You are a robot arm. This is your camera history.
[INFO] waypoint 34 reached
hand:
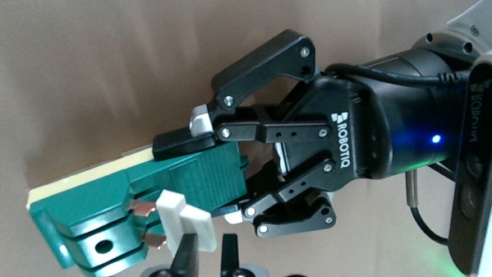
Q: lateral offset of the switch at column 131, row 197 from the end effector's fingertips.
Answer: 4.2 cm left
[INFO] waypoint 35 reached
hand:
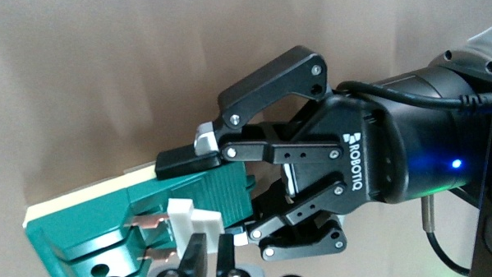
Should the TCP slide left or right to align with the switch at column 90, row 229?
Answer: left
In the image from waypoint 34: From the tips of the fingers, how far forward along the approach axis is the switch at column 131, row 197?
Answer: around 0.8 cm
